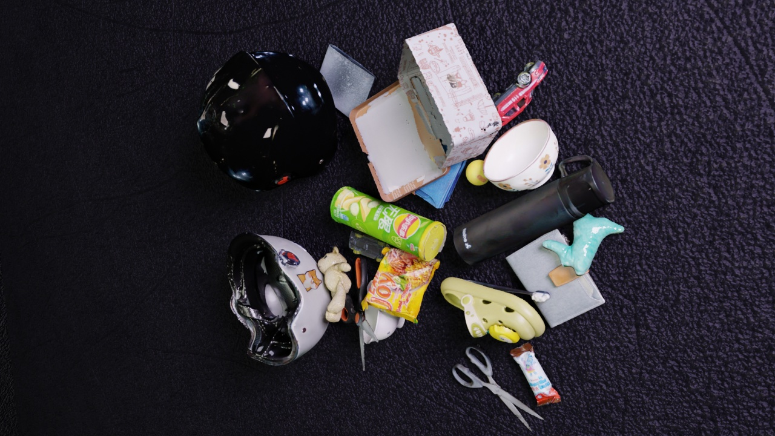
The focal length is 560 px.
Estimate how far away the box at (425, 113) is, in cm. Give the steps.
Edges: (358, 141), (482, 79)
Actual size across the view ≈ 21.8 cm
Size in pixels = sqrt((482 - 358)^2 + (141 - 79)^2) = 139 px
Distance = focal length * actual size / size in pixels = 560 * 21.8 / 139 = 87.8 cm
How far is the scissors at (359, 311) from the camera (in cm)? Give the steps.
Edges: (358, 257), (365, 370)
Actual size across the view ≈ 21.4 cm
Size in pixels = sqrt((365 - 358)^2 + (370 - 257)^2) = 113 px
Distance = focal length * actual size / size in pixels = 560 * 21.4 / 113 = 106.1 cm
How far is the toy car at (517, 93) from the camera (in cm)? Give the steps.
Edges: (498, 112), (546, 66)
Actual size across the view ≈ 9.8 cm
Size in pixels = sqrt((546 - 498)^2 + (112 - 66)^2) = 66 px
Distance = focal length * actual size / size in pixels = 560 * 9.8 / 66 = 83.2 cm
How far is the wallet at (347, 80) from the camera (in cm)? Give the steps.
Edges: (322, 62), (367, 98)
Actual size across the view ≈ 10.6 cm
Size in pixels = sqrt((367 - 322)^2 + (98 - 62)^2) = 58 px
Distance = focal length * actual size / size in pixels = 560 * 10.6 / 58 = 102.3 cm
